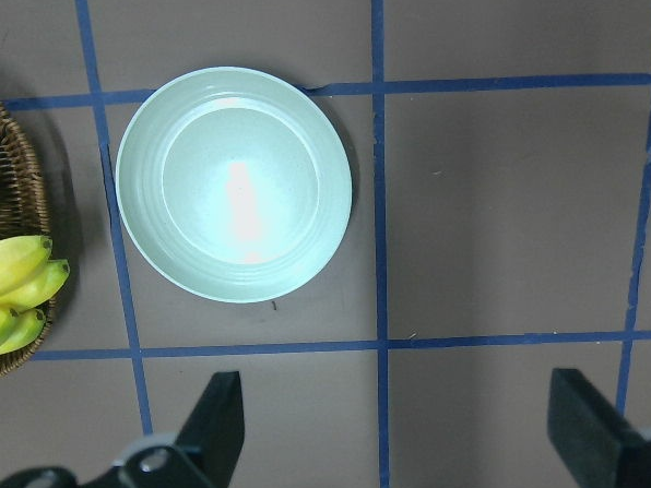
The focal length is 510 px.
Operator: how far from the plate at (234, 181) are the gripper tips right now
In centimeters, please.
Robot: The fingertips are 32.5 centimeters from the plate at (234, 181).
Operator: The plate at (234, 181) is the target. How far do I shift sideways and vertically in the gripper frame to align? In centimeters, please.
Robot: To center the plate at (234, 181) on the tool axis, the gripper moves 12.6 centimeters to the left and 4.3 centimeters up.
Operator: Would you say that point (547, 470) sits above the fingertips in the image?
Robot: No.
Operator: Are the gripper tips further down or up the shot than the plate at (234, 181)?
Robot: The gripper tips are further down in the shot.
